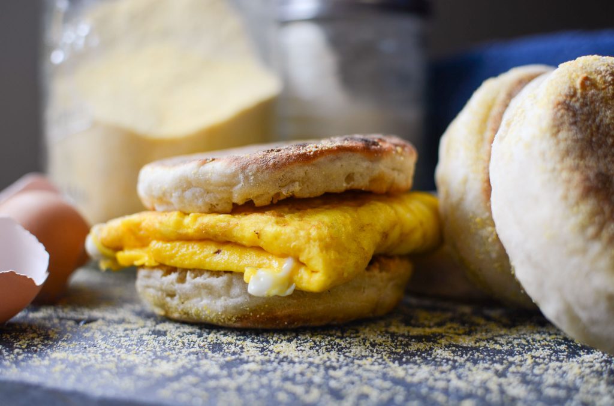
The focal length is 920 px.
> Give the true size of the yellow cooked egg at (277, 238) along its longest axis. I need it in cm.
11.2 centimeters
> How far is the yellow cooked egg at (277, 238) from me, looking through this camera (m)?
0.282 meters
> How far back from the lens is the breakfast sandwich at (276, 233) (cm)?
28.2 centimeters
